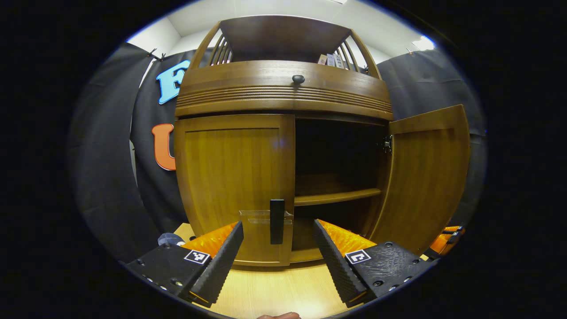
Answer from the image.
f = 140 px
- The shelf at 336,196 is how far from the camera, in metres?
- 0.333 metres
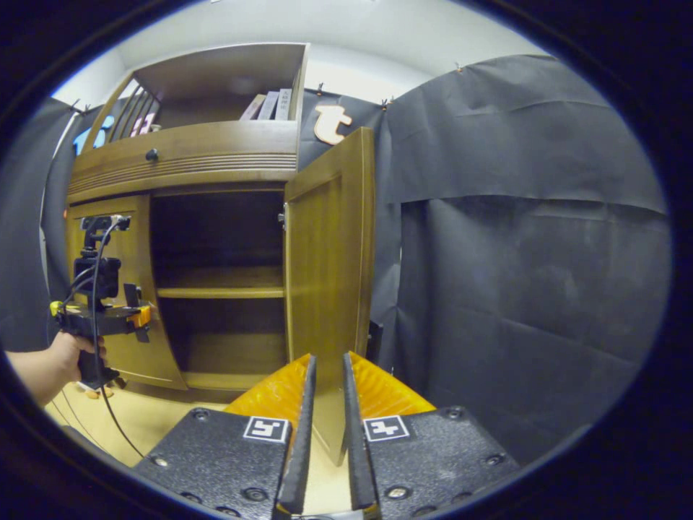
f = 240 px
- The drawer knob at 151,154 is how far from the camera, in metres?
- 0.274 metres
